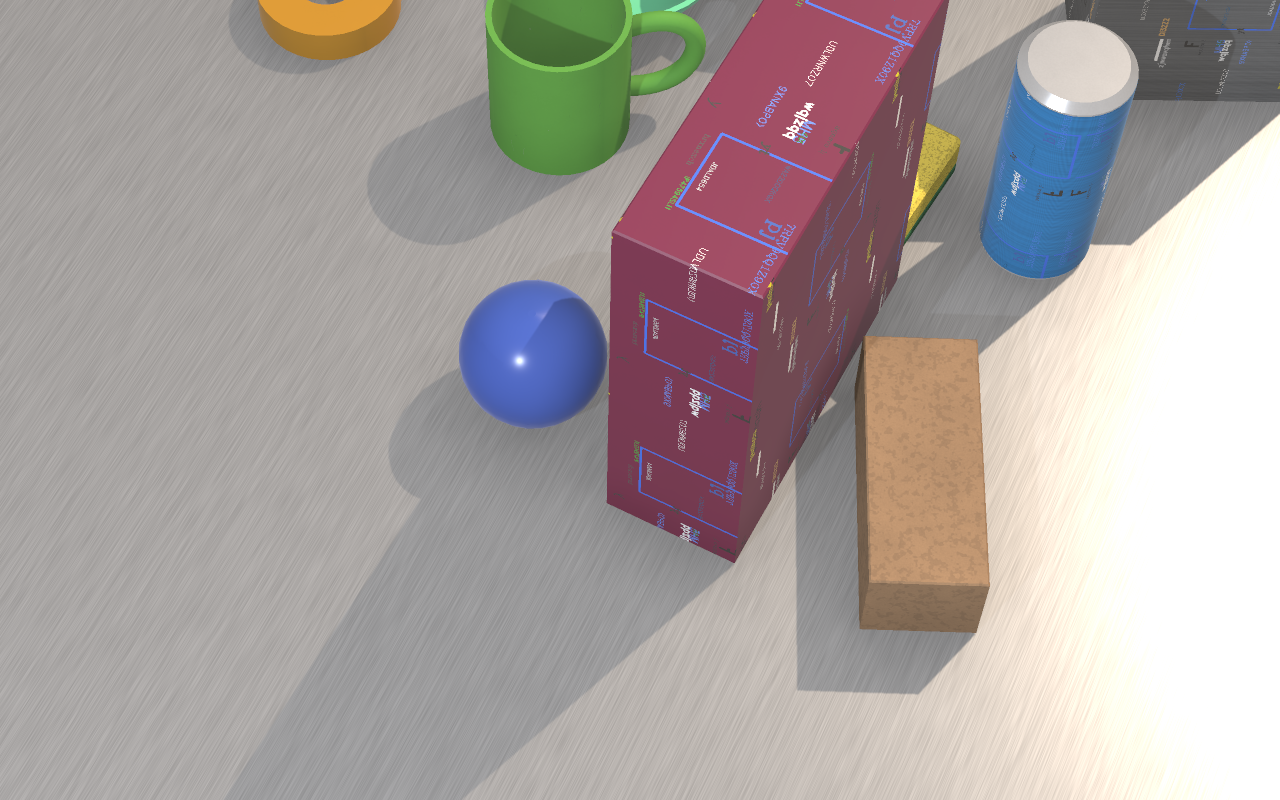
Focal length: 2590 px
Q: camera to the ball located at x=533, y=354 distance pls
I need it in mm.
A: 1126 millimeters
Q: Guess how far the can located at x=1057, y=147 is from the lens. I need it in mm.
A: 1134 millimeters
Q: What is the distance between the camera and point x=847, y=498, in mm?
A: 1162 millimeters
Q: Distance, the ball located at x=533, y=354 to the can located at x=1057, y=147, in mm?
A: 247 millimeters
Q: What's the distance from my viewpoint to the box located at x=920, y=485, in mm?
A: 1114 millimeters
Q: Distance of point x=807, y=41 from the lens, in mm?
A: 1026 millimeters
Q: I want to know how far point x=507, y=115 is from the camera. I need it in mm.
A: 1228 millimeters
